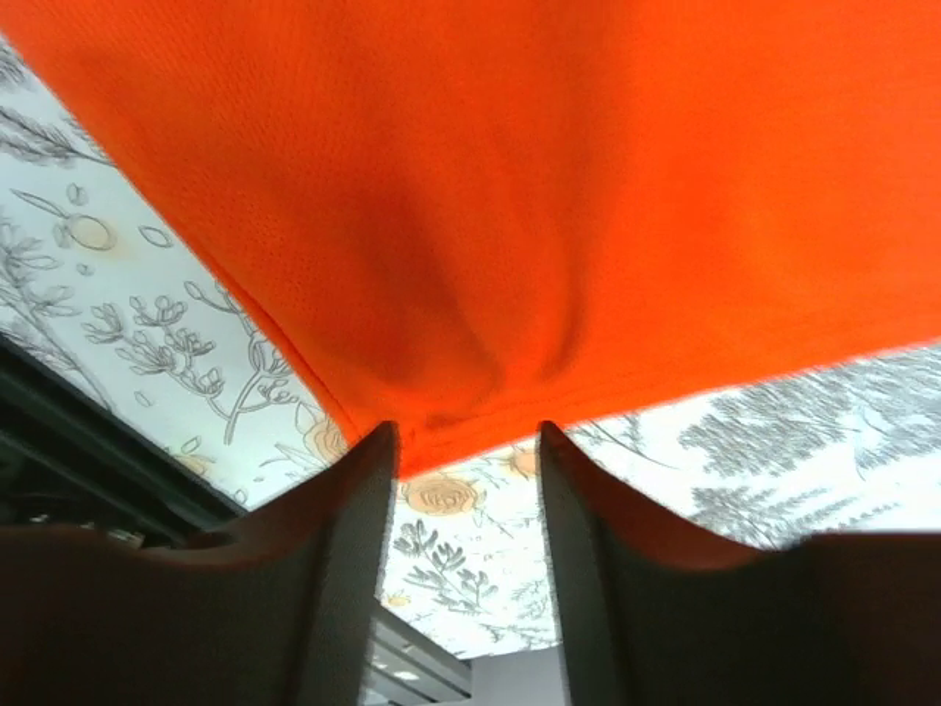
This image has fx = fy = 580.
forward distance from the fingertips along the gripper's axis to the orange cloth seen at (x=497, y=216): 2.2 centimeters
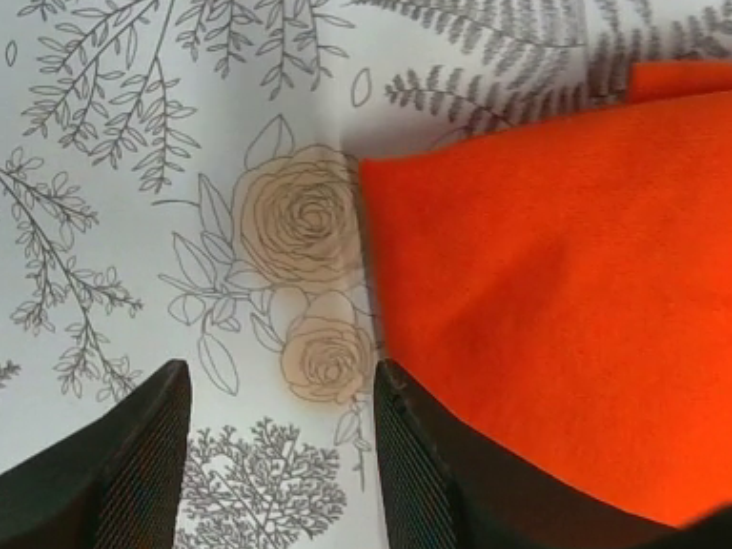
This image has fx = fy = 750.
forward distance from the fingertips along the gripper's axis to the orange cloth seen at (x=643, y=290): 2.5 centimeters
